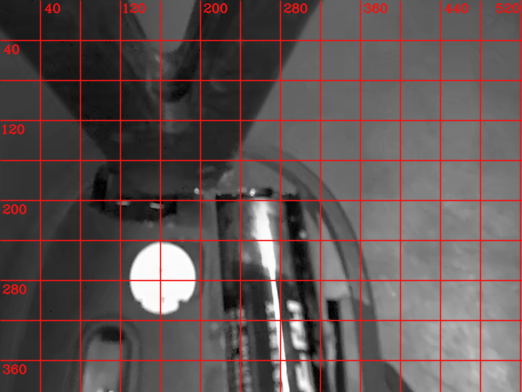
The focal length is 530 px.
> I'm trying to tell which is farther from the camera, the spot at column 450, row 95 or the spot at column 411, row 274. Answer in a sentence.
The more distant is the spot at column 450, row 95.
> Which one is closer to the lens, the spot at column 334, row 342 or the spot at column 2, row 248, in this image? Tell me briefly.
Should be the spot at column 334, row 342.
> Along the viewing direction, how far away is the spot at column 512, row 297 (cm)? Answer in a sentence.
It's about 12.4 cm away.
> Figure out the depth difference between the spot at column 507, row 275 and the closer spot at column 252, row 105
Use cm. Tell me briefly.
Around 5.7 cm deeper.
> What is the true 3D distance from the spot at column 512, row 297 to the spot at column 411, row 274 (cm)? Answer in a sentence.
I'd say 2.1 cm.
